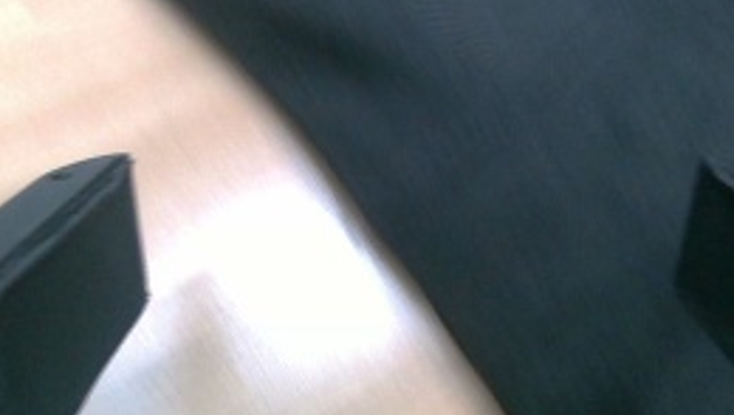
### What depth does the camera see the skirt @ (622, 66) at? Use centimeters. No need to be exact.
Approximately 15 cm.

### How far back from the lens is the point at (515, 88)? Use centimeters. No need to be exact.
Approximately 14 cm.

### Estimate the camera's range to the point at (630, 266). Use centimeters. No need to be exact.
Approximately 12 cm.

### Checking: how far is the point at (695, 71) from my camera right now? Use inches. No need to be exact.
Approximately 6 in.

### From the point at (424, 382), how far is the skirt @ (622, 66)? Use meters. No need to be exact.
Approximately 0.09 m.

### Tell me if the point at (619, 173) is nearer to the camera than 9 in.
Yes.

